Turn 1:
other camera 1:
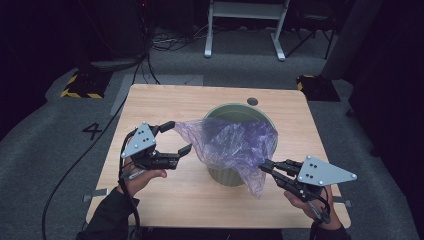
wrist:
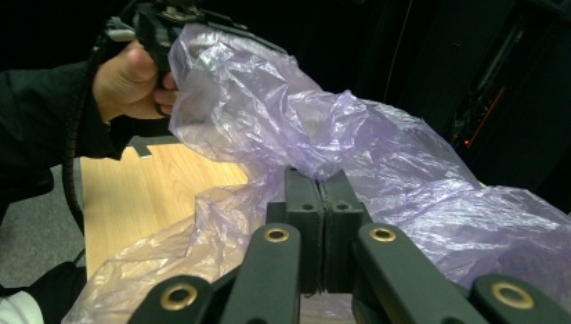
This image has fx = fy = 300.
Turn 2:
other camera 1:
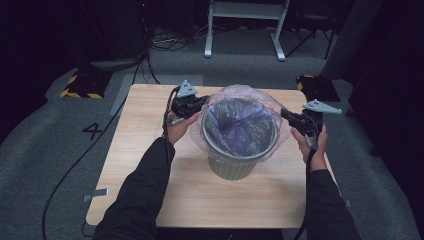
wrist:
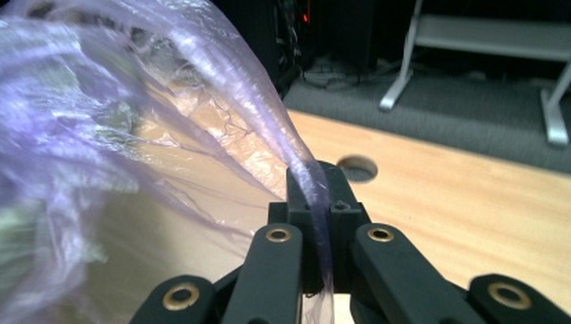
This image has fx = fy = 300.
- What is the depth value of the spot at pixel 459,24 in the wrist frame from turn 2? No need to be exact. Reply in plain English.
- Estimated at 156 centimeters.
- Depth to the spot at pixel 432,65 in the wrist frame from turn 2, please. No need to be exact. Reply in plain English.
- Approximately 188 centimeters.
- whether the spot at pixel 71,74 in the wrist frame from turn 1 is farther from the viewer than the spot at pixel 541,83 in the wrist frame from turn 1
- no
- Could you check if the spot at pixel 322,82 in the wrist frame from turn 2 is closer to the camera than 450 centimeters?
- yes
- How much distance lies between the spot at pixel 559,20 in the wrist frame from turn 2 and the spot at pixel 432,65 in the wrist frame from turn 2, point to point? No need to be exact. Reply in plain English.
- Roughly 60 centimeters in a straight line.
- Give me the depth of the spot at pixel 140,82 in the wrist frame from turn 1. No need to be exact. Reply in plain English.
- Depth: 28 centimeters.
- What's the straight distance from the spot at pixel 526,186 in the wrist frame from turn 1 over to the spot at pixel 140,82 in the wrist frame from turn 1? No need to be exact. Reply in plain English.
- Straight line: 186 centimeters.
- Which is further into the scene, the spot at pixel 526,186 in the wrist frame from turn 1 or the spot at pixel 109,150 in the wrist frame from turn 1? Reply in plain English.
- The spot at pixel 526,186 in the wrist frame from turn 1, I'd say.
